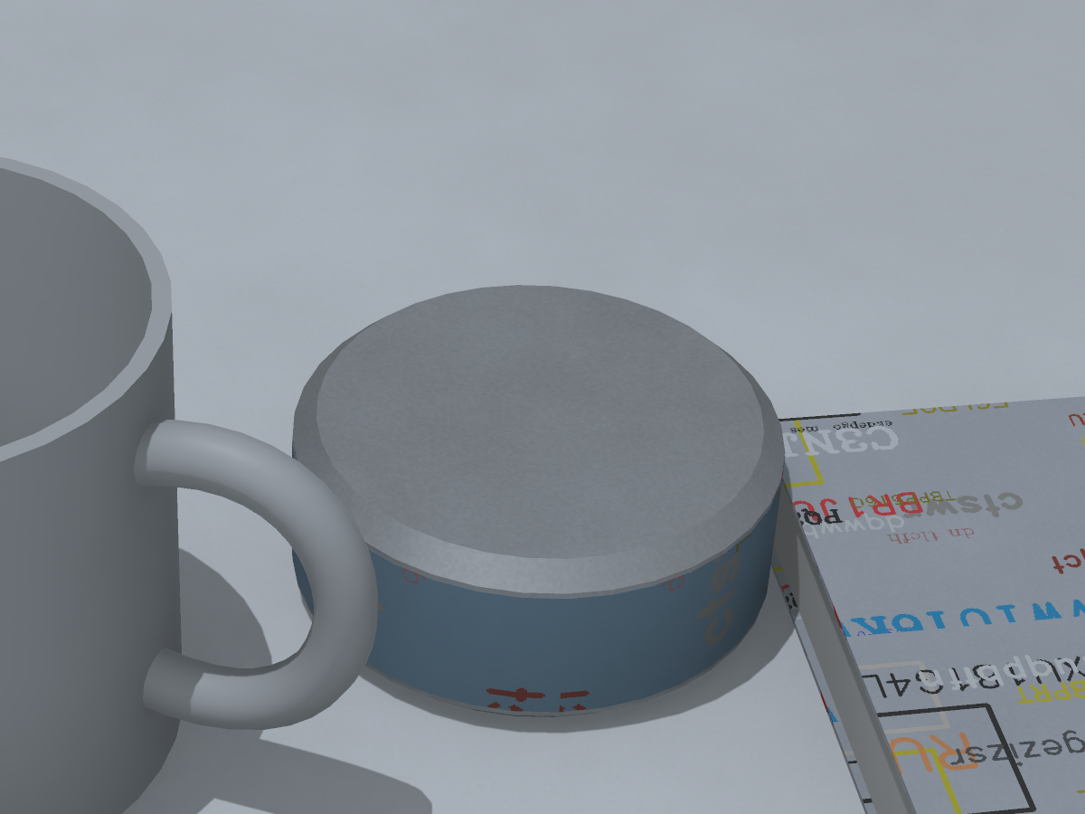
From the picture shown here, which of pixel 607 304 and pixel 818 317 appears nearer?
pixel 607 304

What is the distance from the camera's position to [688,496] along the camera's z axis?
487mm

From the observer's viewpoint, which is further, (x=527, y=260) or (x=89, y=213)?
(x=527, y=260)

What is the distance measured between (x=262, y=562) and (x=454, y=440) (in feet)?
0.160

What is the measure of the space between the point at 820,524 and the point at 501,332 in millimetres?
66

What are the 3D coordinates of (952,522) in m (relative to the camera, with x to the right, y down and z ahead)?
(0.071, 0.020, 0.509)

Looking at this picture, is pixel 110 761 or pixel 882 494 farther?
pixel 882 494

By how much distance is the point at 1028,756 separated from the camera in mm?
463

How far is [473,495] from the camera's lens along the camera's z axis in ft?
1.590

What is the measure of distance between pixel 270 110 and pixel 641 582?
206mm

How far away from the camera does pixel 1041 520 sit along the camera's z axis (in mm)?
511

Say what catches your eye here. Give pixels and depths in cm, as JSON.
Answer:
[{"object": "can", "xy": [547, 496], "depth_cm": 48.6}]

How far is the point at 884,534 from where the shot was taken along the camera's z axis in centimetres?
50.5

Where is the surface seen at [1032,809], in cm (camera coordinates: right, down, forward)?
(7.6, 6.2, 45.4)

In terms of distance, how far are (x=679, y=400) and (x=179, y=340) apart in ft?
0.379

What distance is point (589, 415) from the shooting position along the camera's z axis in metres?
0.504

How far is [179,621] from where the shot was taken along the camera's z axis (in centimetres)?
47.8

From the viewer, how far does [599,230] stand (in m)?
0.612
